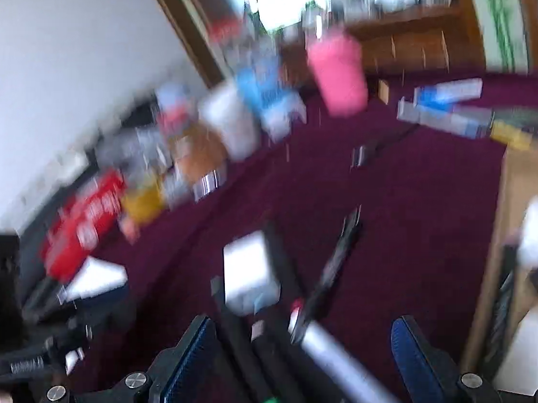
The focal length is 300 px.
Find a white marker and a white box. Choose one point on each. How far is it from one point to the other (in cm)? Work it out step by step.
White marker: at (361, 382), depth ≈ 17.3 cm
White box: at (250, 271), depth ≈ 25.6 cm
Gap across the image ≈ 10.5 cm
Depth gap = 25.6 - 17.3 = 8.3 cm
Straight-line distance = √(gap across the image² + depth gap²) = √(10.5² + 8.3²) = 13.4 cm
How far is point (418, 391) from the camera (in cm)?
7.9
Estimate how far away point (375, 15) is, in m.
0.845
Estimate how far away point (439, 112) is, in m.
0.355
